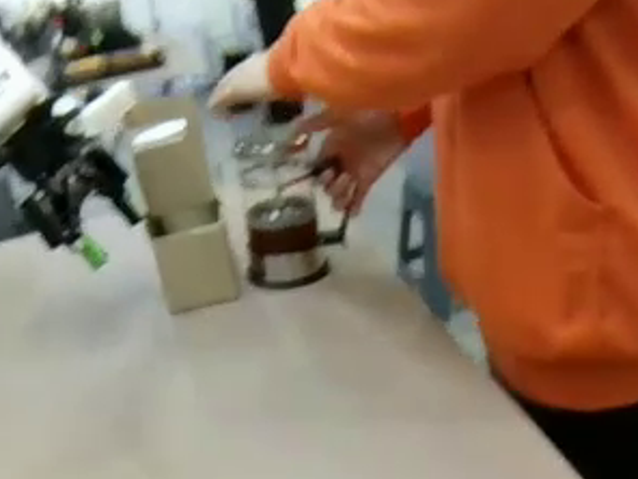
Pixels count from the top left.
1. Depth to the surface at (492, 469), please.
569 mm
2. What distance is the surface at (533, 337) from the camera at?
653 mm
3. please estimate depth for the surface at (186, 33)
6464 mm
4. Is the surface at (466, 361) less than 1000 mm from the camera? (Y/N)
Y
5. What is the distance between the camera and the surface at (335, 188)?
890 mm
